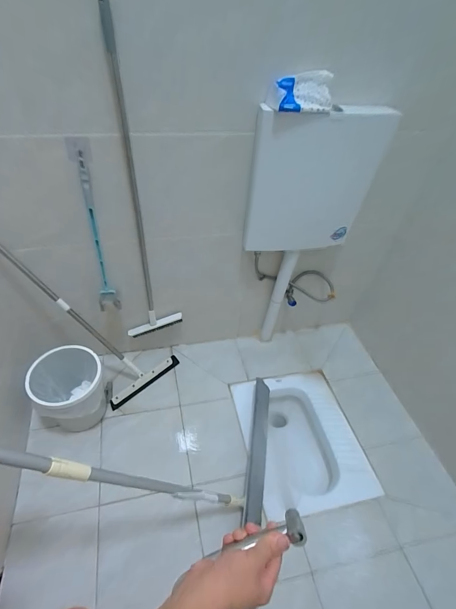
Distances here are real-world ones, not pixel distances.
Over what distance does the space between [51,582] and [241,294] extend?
1.05 metres

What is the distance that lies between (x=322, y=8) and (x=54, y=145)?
72.0 cm

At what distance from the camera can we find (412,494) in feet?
3.28

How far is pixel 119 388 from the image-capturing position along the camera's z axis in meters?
1.20

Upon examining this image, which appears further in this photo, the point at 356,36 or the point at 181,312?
the point at 181,312

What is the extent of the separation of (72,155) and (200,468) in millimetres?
1011

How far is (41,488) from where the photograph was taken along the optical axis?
919 mm

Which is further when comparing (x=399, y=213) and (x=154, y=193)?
(x=399, y=213)

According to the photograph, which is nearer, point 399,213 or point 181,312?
point 399,213

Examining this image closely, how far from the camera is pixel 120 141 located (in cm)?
79.4

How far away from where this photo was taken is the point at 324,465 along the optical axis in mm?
1090

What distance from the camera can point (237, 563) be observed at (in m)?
0.31

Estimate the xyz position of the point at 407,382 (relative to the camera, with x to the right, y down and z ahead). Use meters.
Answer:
(0.692, 0.311, 1.203)

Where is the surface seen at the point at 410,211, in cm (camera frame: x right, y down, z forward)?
(54.2, -26.8, 97.3)

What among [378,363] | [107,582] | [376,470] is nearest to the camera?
[107,582]

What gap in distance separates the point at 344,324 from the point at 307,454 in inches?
22.35

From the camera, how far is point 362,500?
98.9 centimetres

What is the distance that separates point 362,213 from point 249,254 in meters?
0.38

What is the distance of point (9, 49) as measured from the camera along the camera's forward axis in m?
0.72

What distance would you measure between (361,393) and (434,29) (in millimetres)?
1090

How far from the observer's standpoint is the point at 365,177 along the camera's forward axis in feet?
2.82

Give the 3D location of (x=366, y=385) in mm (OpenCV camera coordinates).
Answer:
(559, 337, 1257)

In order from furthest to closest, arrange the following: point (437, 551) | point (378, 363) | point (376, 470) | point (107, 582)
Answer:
point (378, 363) > point (376, 470) > point (437, 551) > point (107, 582)
